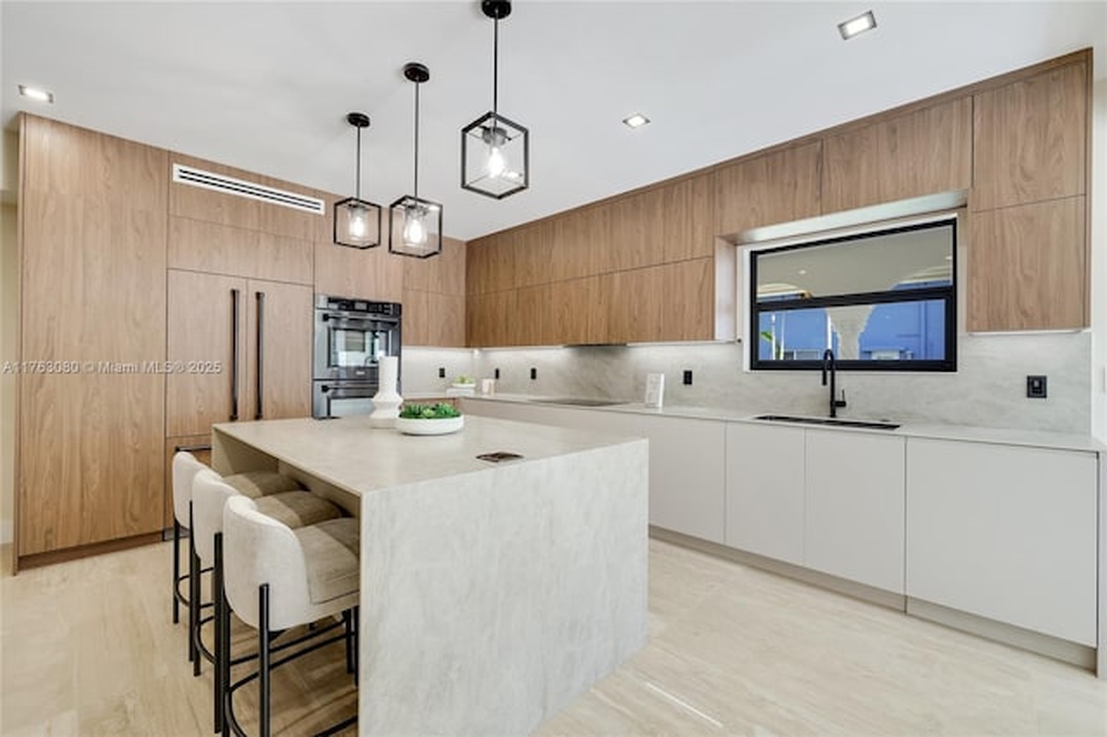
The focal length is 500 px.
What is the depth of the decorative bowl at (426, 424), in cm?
227.9
